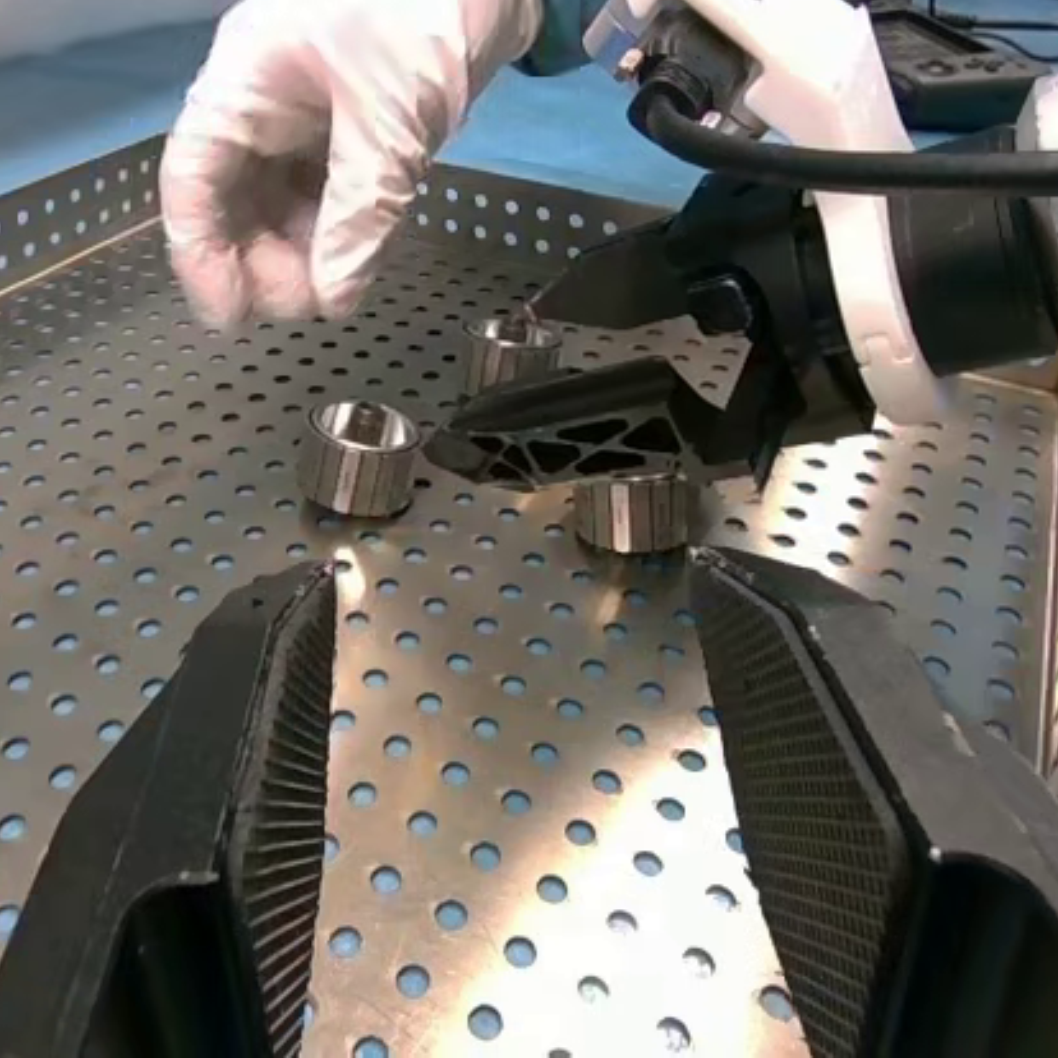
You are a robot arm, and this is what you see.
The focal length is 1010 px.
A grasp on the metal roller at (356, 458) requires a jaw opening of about 3 centimeters.
